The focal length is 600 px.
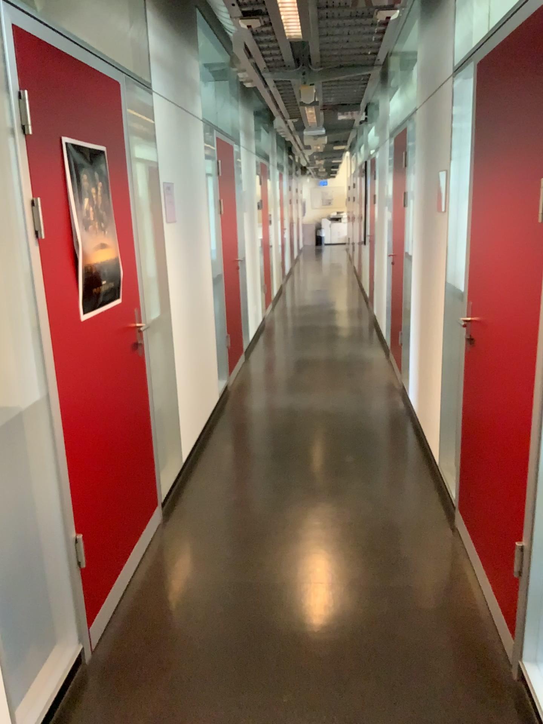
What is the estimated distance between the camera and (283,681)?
205 centimetres

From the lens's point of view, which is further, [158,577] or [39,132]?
[158,577]

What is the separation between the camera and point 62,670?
2.01 m

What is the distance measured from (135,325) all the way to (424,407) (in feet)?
6.63

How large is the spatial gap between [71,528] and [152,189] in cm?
193

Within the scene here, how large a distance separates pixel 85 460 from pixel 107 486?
26cm

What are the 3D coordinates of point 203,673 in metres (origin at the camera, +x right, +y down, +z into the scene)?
(-0.23, 1.11, 2.10)

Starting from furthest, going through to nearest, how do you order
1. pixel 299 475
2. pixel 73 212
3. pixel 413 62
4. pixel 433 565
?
1. pixel 413 62
2. pixel 299 475
3. pixel 433 565
4. pixel 73 212

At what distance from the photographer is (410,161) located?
4262mm

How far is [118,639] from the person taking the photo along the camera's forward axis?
2277 mm

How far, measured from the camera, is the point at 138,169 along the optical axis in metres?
3.11

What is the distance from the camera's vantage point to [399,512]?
3.11m

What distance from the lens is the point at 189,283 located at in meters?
4.00

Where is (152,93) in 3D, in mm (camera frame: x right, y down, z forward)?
(-620, -1375, 3188)

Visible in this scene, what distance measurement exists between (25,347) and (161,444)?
1416 millimetres

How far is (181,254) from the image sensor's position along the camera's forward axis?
12.5 ft

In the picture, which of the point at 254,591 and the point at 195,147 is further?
the point at 195,147

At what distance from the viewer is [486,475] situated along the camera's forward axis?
2.28m

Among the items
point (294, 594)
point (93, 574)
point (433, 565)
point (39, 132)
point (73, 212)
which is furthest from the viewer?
point (433, 565)

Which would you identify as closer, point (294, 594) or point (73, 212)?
point (73, 212)

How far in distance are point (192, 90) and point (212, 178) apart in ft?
2.76

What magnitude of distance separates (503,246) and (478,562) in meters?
1.18

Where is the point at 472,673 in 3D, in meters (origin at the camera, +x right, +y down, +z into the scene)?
(0.69, 1.09, 2.06)
